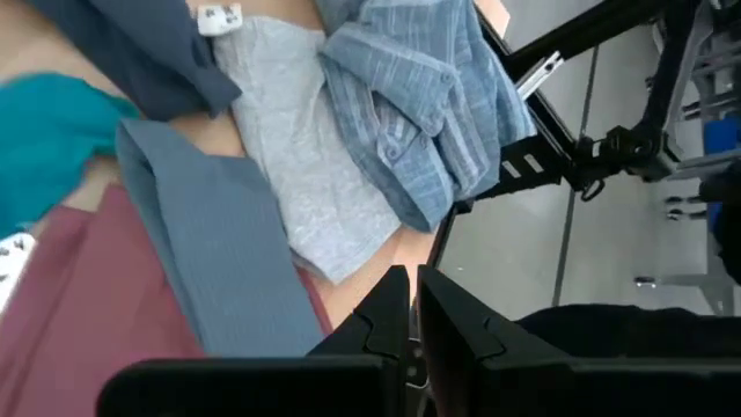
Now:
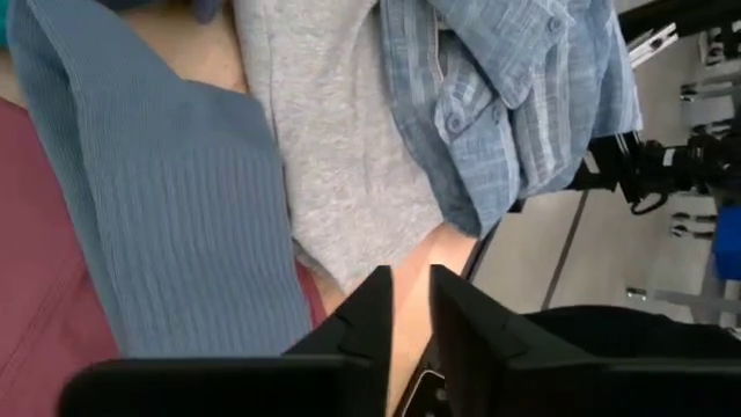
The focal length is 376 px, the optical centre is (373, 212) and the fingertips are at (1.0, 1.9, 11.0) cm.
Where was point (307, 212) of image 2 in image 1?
[296, 228]
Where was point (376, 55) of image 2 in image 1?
[331, 115]
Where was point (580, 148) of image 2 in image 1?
[494, 155]
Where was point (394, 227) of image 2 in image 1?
[362, 232]
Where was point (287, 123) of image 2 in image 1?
[275, 172]
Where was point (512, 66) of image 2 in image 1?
[423, 108]
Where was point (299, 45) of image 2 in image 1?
[276, 120]
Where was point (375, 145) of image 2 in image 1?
[340, 177]
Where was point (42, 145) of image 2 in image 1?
[137, 211]
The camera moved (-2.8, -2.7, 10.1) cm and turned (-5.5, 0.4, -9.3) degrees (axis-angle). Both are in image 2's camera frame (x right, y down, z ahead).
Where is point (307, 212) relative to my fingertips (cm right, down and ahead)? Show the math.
Same point in image 1: (296, 228)
Lens distortion: small
Corrected for the turn = (296, 228) rotated by (5.5, -0.4, 9.3) degrees = (294, 179)
Shift in y = 179 - 212 = -33 px
Pixels from centre = 179 - 212 = -33 px
Depth = (focal length * move down - pixels from centre * move ahead) / shift = (376 * (-2.7) - (-33) * 10.1) / (-33) = (-1015.2 - (-333.3)) / (-33) = -681.9 / (-33) = 20.7 cm
Right of the camera = (x - centre x) * depth / focal length = (307 - 373) * 20.7 / 376 = -3.6 cm
Down from the camera = (y - centre y) * depth / focal length = (212 - 212) * 20.7 / 376 = 0.0 cm
From the fingertips = (right, down, depth) - fingertips = (-3.6, 0.0, 20.7) - (1.0, 1.9, 11.0) = (-4.6, -1.9, 9.7) cm
Between the fingers? no
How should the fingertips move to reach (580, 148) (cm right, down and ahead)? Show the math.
Same point in image 1: (494, 155)
Lens distortion: small
Corrected for the turn = (494, 155) rotated by (5.5, -0.4, 9.3) degrees = (504, 138)
Shift in x = 504 - 580 = -76 px
Pixels from centre = 504 - 373 = 131 px
Depth = (focal length * move right - pixels from centre * move ahead) / shift = (376 * (-2.8) - 131 * 10.1) / (-76) = (-1052.8 - 1323.1) / (-76) = -2375.9 / (-76) = 31.3 cm
Right of the camera ≈ 17.5 cm
Down from the camera ≈ -5.3 cm
From the fingertips = (right, down, depth) - fingertips = (17.5, -5.3, 31.3) - (1.0, 1.9, 11.0) = (16.5, -7.2, 20.3) cm
Between the fingers? no
